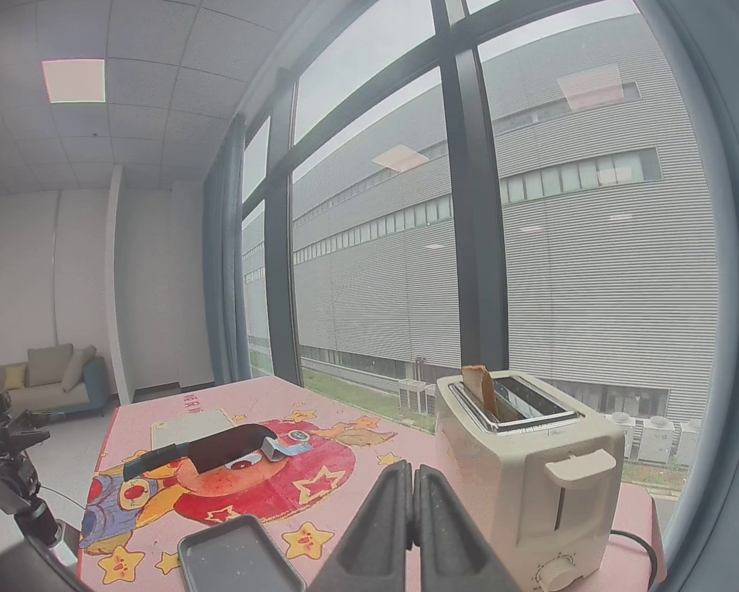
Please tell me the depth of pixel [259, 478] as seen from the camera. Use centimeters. ~38.3 centimeters
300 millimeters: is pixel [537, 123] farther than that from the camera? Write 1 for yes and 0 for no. 1
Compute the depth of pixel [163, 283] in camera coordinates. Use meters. ~3.248 meters
